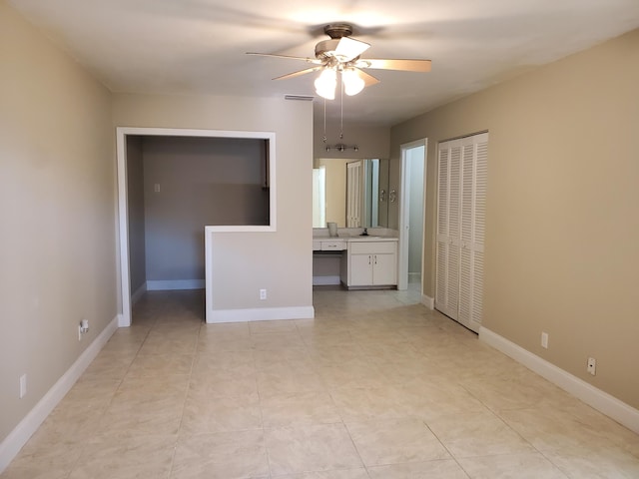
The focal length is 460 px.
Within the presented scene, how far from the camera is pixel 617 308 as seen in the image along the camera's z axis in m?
2.84

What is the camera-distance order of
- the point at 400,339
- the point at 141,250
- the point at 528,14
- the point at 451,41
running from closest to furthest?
the point at 528,14 < the point at 451,41 < the point at 400,339 < the point at 141,250

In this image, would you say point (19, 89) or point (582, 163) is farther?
point (582, 163)

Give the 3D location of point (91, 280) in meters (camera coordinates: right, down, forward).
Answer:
(-1.87, 0.34, 3.81)

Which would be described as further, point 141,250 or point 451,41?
point 141,250

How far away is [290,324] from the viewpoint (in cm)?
483

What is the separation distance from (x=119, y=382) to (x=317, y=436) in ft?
5.31

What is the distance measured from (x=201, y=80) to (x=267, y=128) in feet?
3.21

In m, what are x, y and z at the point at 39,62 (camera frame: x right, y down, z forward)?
(-1.69, -1.07, 2.80)

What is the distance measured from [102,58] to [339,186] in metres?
4.00

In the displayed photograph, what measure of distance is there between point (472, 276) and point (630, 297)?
1860 millimetres

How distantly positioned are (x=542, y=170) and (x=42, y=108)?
346 cm

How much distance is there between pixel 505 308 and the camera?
13.2 feet

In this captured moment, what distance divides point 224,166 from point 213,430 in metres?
4.56

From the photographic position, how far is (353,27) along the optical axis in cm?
272

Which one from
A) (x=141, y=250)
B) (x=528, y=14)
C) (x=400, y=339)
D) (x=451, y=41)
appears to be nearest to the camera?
(x=528, y=14)

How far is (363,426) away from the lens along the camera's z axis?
2.76 meters

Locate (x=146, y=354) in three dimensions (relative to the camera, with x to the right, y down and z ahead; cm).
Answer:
(-147, 98, 395)

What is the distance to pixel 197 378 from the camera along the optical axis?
3.46 metres

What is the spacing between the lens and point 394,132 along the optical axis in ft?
21.8

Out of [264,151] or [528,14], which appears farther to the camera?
[264,151]

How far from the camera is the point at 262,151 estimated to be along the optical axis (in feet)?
21.8

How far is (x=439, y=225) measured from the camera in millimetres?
5285
